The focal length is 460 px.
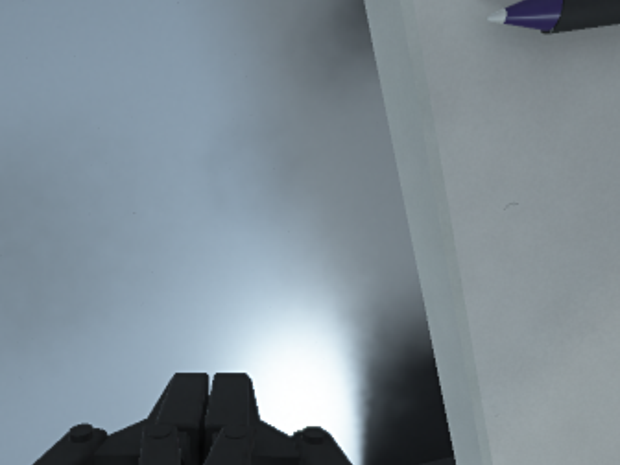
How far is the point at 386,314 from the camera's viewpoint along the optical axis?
30.90 inches

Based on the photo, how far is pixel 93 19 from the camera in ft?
2.188

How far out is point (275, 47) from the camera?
70.5cm

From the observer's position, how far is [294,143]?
2.383 feet

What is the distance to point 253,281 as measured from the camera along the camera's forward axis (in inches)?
29.47

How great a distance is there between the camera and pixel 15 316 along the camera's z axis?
70.6 centimetres

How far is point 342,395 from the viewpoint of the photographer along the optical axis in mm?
798

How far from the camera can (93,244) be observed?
2.320 feet

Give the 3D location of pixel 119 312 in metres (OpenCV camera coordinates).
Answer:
(-0.324, 0.138, 0.727)

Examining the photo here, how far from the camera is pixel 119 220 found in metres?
0.707
